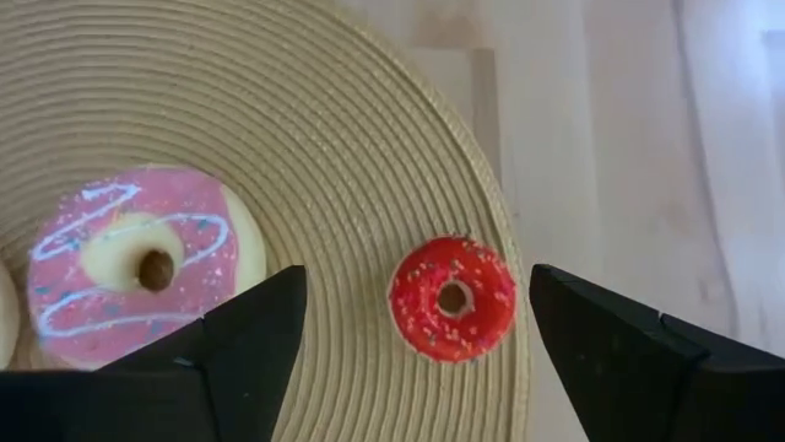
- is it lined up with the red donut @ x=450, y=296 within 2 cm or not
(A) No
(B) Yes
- A
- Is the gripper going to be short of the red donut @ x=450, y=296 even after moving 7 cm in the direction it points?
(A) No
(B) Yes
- A
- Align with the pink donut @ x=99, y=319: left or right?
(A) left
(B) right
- A
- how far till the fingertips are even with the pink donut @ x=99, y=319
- 19 mm
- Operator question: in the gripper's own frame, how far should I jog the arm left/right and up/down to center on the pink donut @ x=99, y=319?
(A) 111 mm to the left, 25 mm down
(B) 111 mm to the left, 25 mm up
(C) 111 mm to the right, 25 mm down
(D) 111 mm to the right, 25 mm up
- A
